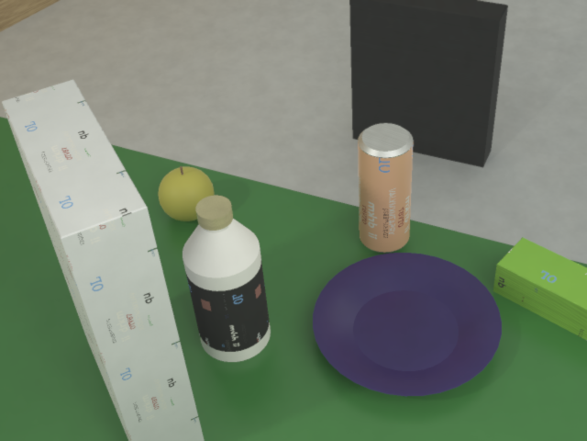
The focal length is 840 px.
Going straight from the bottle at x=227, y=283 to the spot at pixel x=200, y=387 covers 12 cm.
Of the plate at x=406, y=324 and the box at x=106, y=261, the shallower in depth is the box.
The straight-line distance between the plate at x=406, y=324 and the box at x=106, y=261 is 35 cm.
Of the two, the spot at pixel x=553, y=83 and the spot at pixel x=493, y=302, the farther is the spot at pixel x=553, y=83.
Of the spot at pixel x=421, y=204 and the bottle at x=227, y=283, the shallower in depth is the bottle at x=227, y=283.
